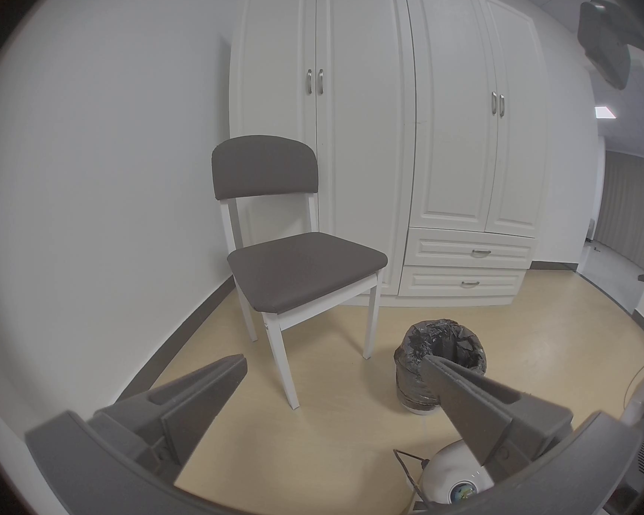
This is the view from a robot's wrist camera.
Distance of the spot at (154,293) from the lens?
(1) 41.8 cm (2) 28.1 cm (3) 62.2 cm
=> 3
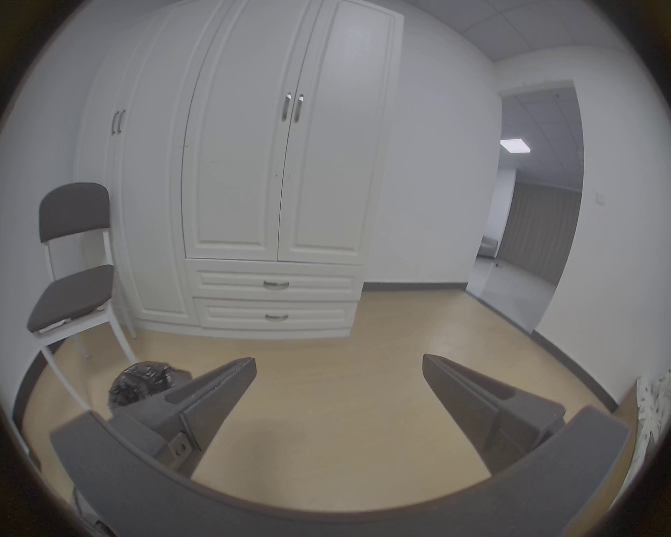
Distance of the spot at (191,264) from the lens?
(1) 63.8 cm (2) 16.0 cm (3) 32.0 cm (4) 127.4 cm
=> 1
